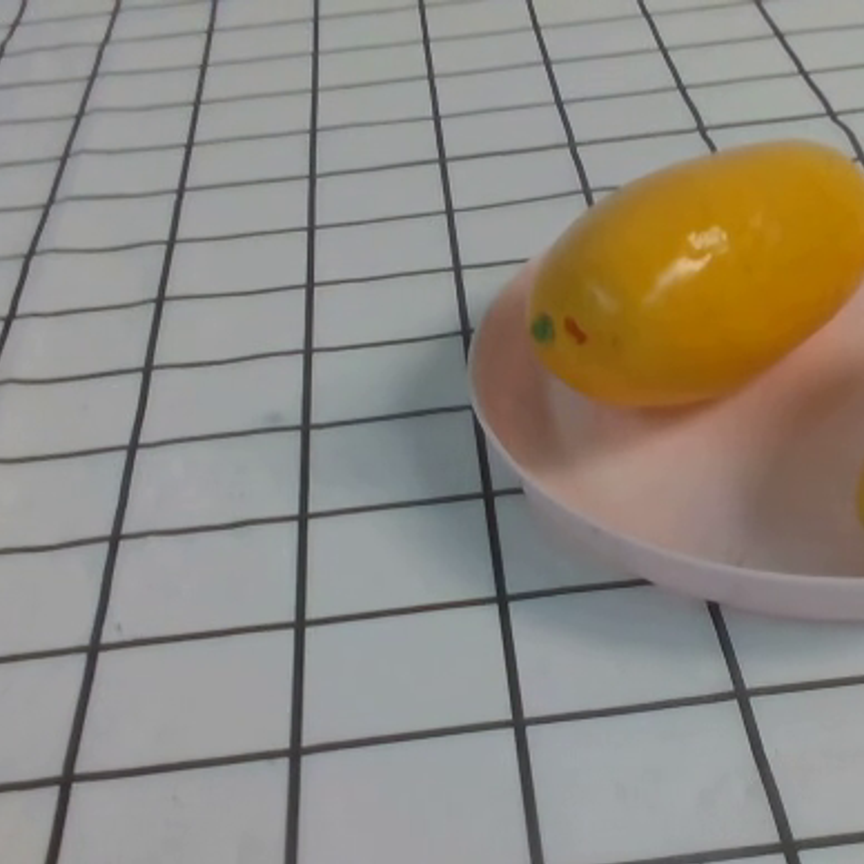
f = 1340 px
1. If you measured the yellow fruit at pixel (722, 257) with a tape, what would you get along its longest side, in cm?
9.9
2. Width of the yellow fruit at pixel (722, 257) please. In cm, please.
5.7
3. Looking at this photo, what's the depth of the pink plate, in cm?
33.5
